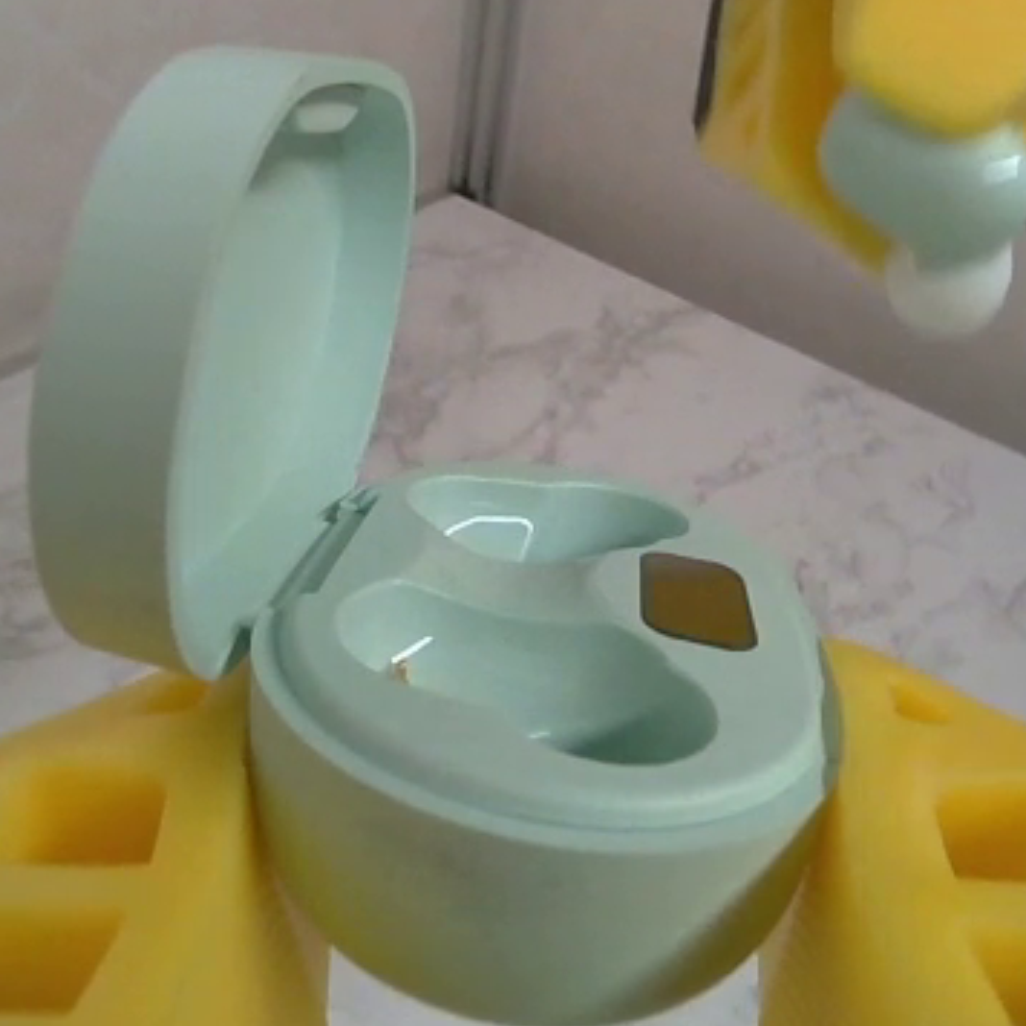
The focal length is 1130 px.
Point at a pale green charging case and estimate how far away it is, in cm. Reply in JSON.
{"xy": [606, 721], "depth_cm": 7.4}
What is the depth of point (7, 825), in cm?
6.4
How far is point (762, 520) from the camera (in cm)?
62.4
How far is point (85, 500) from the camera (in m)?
0.06
